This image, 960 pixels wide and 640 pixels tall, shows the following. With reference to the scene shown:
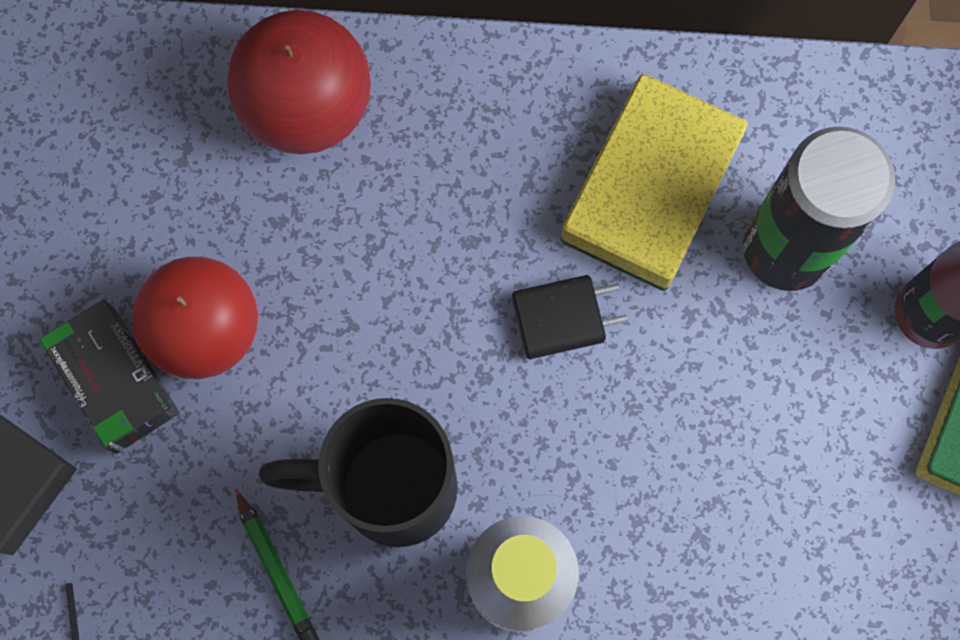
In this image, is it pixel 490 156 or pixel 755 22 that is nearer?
pixel 490 156

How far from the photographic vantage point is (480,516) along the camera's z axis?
776mm

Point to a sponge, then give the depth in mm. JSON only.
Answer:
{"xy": [653, 182], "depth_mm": 790}

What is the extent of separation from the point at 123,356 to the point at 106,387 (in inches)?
0.77

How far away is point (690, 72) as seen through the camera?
0.837m

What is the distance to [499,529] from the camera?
67.0cm

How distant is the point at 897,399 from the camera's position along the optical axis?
79.0cm

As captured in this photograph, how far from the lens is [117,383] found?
0.768 meters

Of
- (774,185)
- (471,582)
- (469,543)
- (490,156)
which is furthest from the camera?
(490,156)

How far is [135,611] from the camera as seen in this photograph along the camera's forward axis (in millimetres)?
765

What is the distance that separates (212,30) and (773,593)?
0.472 metres

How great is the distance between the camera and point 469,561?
672mm

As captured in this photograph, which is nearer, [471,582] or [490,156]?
[471,582]

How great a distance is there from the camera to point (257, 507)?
77.8 centimetres

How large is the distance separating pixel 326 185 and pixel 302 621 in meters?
0.255

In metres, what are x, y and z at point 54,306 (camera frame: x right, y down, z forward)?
(-0.249, -0.008, 0.805)

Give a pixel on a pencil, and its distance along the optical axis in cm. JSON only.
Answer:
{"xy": [275, 570], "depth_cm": 76.0}

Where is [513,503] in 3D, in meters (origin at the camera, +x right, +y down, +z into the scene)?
(0.019, 0.104, 0.778)

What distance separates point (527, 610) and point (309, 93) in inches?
12.09
